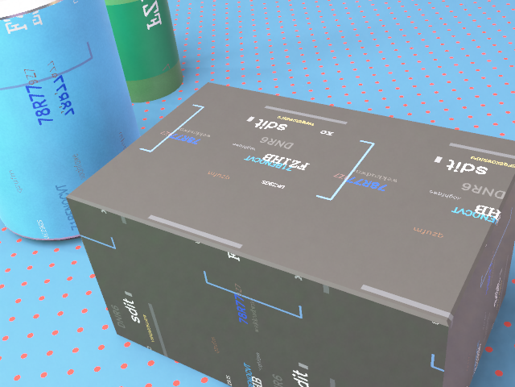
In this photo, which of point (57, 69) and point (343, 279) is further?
point (57, 69)

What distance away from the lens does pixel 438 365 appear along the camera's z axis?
154 mm

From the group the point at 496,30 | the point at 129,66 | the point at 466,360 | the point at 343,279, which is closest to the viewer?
the point at 343,279

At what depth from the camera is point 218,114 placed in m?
0.230

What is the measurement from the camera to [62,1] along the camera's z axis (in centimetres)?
23.3

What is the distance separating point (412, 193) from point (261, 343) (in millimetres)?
63

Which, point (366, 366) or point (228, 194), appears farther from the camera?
point (228, 194)

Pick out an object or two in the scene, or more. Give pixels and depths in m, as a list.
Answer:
- box [303,243]: 0.170 m

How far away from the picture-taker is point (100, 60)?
258 millimetres

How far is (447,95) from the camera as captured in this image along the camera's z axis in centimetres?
35.3

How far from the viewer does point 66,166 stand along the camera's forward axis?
0.264 metres

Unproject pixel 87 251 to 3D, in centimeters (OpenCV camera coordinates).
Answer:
(-5.7, 1.9, 21.5)

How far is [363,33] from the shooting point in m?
0.430

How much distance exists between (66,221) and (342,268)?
0.158m

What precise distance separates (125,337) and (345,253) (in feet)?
0.359

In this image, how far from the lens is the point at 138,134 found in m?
0.297

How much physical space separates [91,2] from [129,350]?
133mm

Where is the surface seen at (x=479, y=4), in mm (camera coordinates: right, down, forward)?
(155, -132, 446)
